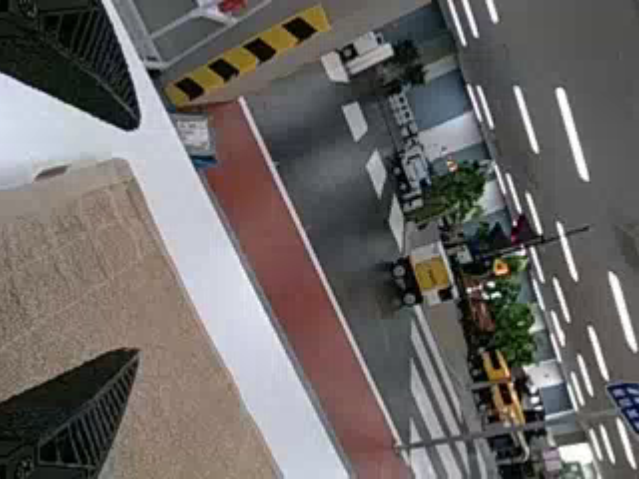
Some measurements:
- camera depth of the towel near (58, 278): 236 millimetres
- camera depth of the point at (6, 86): 256 millimetres
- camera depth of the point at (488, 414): 7513 millimetres
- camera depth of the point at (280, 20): 1754 millimetres
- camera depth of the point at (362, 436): 2795 millimetres
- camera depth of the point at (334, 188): 4345 millimetres
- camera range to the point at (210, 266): 389 millimetres
